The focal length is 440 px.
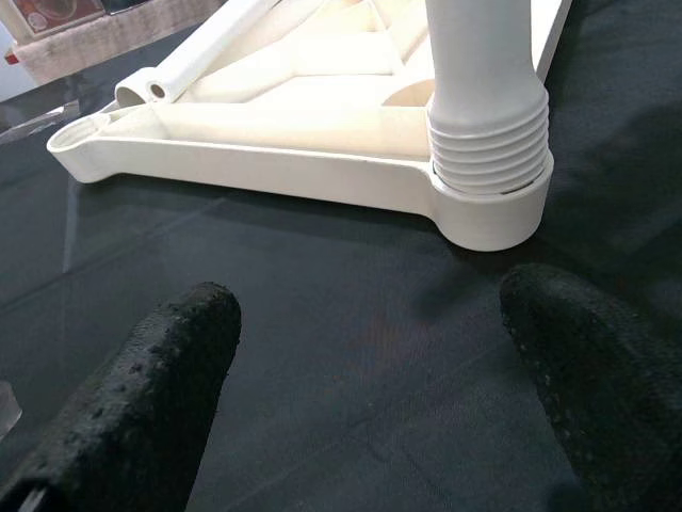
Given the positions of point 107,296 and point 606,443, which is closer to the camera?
point 606,443

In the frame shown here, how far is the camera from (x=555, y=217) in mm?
184

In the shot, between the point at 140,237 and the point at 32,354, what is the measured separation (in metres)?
0.086

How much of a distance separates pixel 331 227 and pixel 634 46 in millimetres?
218

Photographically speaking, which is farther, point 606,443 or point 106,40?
point 106,40

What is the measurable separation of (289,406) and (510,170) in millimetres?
116

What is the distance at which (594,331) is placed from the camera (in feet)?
0.230

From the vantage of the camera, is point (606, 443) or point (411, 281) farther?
point (411, 281)

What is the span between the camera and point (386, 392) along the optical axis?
0.151m

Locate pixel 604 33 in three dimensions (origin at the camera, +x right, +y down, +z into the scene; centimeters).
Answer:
(17.0, -14.7, 28.4)

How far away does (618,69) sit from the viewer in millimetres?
251

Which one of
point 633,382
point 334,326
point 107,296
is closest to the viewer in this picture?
point 633,382

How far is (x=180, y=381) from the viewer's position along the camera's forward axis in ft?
0.227

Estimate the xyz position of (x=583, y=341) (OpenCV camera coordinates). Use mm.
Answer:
(39, 14, 72)

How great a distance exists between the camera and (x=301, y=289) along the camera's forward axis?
0.649ft

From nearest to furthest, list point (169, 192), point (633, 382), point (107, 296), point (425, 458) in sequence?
point (633, 382), point (425, 458), point (107, 296), point (169, 192)

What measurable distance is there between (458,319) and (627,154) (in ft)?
0.391

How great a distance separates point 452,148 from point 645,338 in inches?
4.07

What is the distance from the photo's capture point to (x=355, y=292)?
187 millimetres

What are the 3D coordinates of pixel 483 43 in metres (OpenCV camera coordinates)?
(0.042, -0.066, 0.133)

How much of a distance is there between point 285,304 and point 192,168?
13.2 cm

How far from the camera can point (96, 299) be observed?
0.784 ft

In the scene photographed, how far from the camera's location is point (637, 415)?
0.061 m
